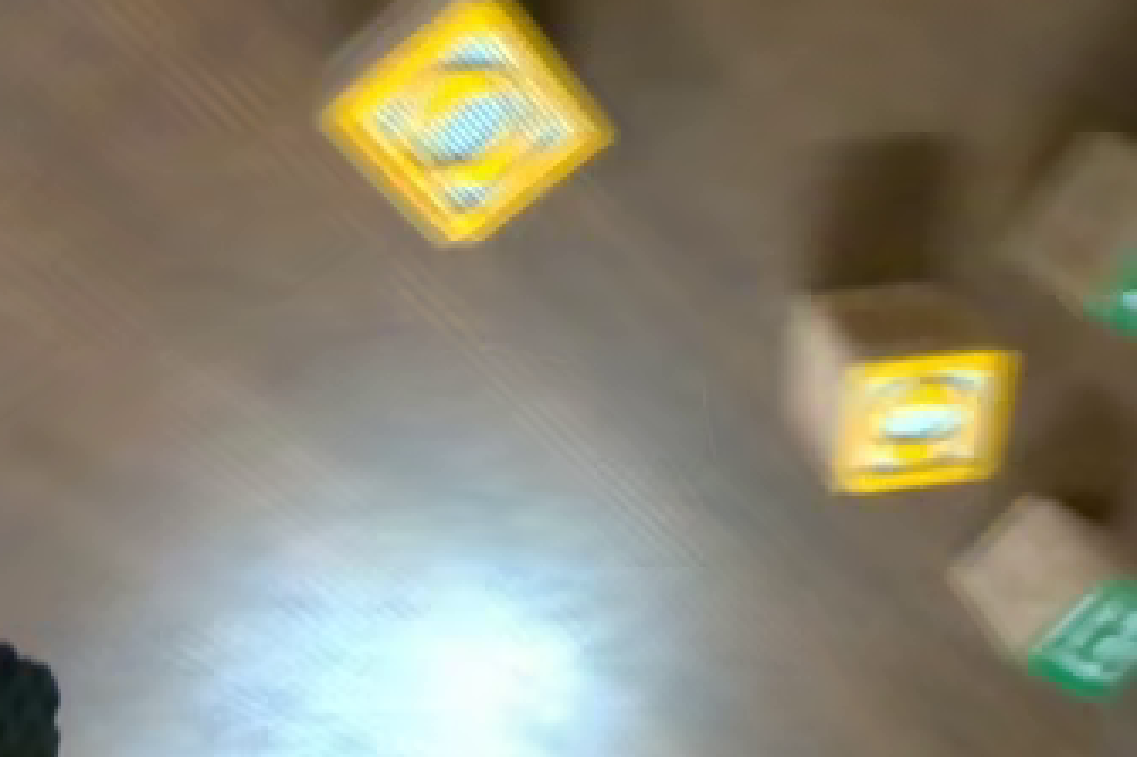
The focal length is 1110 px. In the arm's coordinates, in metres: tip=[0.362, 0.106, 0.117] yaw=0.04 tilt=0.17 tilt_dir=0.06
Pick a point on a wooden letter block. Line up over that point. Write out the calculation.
Wooden letter block: at (901, 371)
Spot straight below the gripper: (472, 195)
Error right in the picture ≈ 0.077 m
Error up in the picture ≈ -0.028 m
Picture right, in the arm's axes = (cos(yaw), sin(yaw)) = (cos(0.04), sin(0.04)) = (0.999, 0.040)
Picture up, in the arm's axes = (-sin(yaw), cos(yaw)) = (-0.040, 0.999)
Move = error right × picture right + error up × picture up = 0.077 × (0.999, 0.040) + (-0.028) × (-0.040, 0.999) = (0.078, -0.025) m
Goal = tip + move = (0.362, 0.106) + (0.078, -0.025) = (0.440, 0.081) m
Distance to move = √(0.078² + (-0.025)²) = 0.082 m
Lined up before the move (within 0.02 m)? 0.082 ≥ 0.02, so no
